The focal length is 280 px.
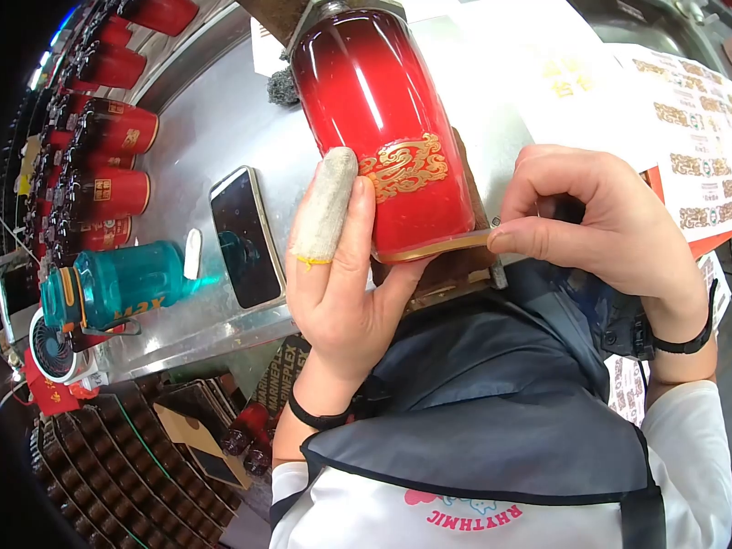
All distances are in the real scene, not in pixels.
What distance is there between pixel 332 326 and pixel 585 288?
14.5 centimetres

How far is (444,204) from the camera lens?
5.86 inches

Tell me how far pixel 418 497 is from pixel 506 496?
67 mm

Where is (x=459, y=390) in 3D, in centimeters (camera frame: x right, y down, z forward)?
(9.6, 12.4, 26.8)

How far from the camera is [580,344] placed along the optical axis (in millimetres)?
261

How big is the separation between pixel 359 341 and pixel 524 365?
196 mm

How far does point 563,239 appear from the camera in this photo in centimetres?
11.0

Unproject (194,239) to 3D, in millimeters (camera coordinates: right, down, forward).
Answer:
(-234, -47, 327)

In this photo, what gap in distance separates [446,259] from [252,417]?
2.706 ft

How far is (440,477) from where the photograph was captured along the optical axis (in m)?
0.154

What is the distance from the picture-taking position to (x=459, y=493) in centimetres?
13.7

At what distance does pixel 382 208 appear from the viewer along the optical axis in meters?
0.153

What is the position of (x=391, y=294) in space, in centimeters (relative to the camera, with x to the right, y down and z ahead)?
(1.7, 1.3, 18.4)

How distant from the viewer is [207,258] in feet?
1.084

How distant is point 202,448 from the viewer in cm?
97.3

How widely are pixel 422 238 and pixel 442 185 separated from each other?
0.106 feet

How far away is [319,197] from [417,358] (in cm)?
24.6

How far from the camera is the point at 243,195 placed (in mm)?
286
